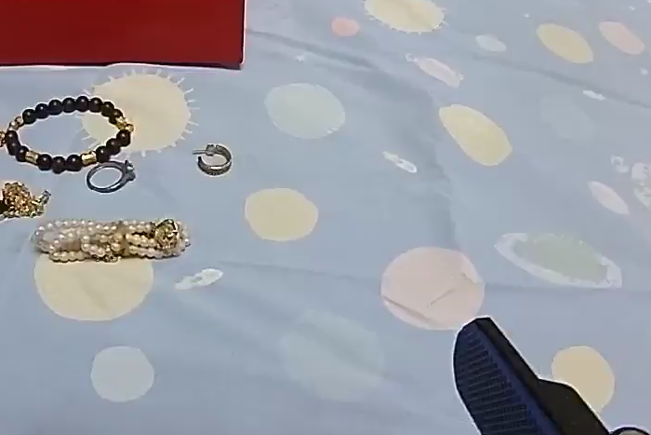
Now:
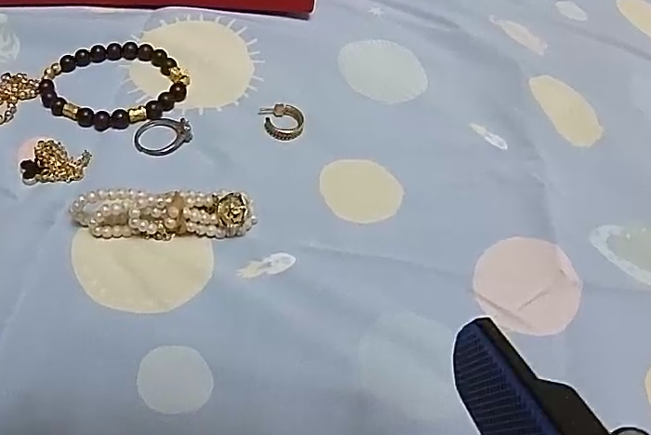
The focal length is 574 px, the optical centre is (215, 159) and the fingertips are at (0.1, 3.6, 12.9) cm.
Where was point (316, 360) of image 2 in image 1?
[243, 354]
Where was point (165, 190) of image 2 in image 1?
[111, 219]
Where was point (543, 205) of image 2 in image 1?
[449, 218]
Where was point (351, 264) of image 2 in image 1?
[272, 275]
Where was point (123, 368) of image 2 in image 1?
[79, 365]
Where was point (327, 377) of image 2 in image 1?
[253, 368]
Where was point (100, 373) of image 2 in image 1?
[61, 370]
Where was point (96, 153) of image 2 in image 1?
[54, 192]
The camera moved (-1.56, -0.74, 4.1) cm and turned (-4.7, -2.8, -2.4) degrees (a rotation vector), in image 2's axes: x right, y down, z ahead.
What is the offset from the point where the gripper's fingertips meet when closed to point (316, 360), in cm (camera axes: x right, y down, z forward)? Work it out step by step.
Match in image 1: (243, 354)
Lens distortion: too large to triangulate
Estimated depth ≈ 18.0 cm
Right of the camera ≈ 3.3 cm
Down from the camera ≈ 6.7 cm
From the fingertips = (right, down, depth) - fingertips = (3.3, 6.7, 18.0) - (0.1, 3.6, 12.9) = (3.2, 3.1, 5.1) cm
If I closed now, would that point be between the fingertips? no
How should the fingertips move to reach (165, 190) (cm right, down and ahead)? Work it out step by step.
Match in image 1: (111, 219)
Lens distortion: too large to triangulate
Estimated depth ≈ 22.7 cm
Right of the camera = (x - centre x) × depth / focal length = (165 - 215) × 22.7 / 574 = -2.0 cm
Down from the camera = (y - centre y) × depth / focal length = (190 - 159) × 22.7 / 574 = 1.2 cm
From the fingertips = (right, down, depth) - fingertips = (-2.0, 1.2, 22.7) - (0.1, 3.6, 12.9) = (-2.1, -2.4, 9.8) cm
If I closed now, would that point be between the fingertips? no
